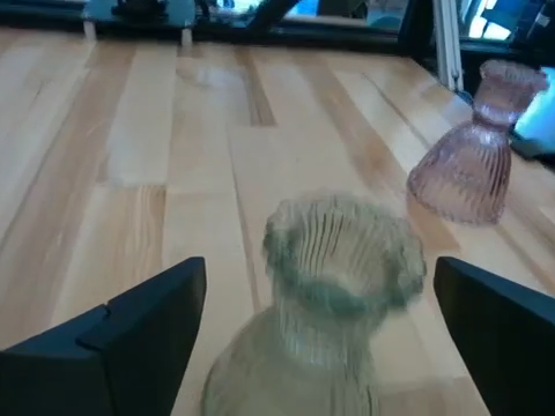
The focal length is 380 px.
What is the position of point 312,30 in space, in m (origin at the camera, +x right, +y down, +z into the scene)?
(0.051, -0.254, 0.535)

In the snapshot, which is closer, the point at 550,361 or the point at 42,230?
the point at 550,361

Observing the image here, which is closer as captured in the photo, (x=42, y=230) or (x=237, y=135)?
(x=42, y=230)

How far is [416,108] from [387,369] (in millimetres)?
327

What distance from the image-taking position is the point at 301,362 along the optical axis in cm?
9.8

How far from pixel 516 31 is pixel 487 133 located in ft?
1.847

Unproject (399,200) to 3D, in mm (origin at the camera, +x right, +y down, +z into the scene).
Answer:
(90, -6, 274)

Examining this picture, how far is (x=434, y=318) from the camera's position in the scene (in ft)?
0.637

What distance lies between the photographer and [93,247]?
0.682ft

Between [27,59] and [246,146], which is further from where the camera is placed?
[27,59]

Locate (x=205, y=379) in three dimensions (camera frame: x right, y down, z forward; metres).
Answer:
(-0.030, 0.073, 0.158)

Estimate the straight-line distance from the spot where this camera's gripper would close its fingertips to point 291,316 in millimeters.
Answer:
22

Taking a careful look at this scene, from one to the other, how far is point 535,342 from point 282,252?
0.053 meters

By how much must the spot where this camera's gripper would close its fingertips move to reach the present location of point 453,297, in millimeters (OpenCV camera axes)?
(32, 3, -14)

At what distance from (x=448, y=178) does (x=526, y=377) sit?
8.38 inches

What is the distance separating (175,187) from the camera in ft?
0.839

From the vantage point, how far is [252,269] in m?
0.206

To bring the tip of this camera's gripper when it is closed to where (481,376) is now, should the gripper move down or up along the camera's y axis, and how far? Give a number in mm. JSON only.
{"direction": "down", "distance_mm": 19}

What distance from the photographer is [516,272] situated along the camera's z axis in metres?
0.228

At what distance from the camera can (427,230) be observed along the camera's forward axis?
0.822ft

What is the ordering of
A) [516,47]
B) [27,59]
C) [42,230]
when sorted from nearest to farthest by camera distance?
[42,230]
[27,59]
[516,47]

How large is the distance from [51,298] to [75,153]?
132 millimetres

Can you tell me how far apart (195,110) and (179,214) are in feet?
0.481

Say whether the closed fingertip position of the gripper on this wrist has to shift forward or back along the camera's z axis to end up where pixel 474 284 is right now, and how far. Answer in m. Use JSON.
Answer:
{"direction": "back", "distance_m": 0.023}

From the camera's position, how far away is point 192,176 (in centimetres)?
26.8

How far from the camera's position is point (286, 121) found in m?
0.351

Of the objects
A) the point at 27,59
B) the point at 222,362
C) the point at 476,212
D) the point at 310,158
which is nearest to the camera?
the point at 222,362
